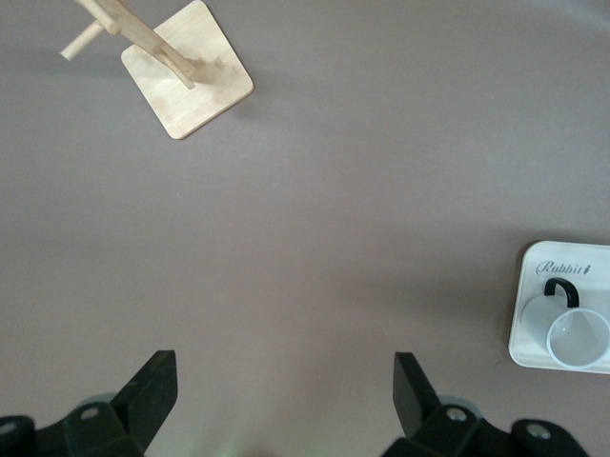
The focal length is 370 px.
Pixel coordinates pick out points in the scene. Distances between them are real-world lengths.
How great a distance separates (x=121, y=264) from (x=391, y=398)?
0.536 meters

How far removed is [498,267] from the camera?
0.620 metres

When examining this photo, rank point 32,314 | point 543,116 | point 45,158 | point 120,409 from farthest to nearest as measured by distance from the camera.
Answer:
point 32,314 → point 45,158 → point 543,116 → point 120,409

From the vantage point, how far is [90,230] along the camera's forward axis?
0.640 meters

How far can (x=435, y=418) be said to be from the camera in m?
0.106

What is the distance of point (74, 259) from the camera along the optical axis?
64.9 cm

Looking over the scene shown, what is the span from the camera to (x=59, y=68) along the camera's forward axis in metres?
0.604

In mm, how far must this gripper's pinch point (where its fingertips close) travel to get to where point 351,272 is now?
475

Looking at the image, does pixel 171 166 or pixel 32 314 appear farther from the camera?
pixel 32 314

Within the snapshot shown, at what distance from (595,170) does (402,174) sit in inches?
12.19

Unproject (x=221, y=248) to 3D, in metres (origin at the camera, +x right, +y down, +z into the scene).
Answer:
(-0.148, 0.028, 0.635)

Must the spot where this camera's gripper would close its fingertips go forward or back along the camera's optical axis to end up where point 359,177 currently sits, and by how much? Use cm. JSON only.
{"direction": "forward", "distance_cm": 44.5}

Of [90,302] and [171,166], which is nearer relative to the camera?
[171,166]

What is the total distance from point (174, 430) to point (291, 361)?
265 millimetres

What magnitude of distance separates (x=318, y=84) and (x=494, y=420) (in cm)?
66.3

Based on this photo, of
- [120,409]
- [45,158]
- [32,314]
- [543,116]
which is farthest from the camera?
[32,314]

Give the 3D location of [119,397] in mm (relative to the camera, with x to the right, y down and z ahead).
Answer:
(-60, 52, 116)

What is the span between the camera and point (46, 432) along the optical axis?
10.2 centimetres

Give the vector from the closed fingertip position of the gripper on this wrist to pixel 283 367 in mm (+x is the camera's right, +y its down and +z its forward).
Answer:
(-34, 179, 497)

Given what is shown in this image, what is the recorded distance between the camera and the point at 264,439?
68.4cm

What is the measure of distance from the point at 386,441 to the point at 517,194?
19.46 inches

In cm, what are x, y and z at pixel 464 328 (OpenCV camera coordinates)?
(27.2, 16.7, 63.8)

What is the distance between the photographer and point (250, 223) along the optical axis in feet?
2.057

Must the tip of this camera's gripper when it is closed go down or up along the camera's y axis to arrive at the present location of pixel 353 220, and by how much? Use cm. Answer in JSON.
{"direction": "up", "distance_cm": 8.3}

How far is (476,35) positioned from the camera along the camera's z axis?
1.871 feet

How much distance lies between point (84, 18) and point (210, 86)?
0.232 m
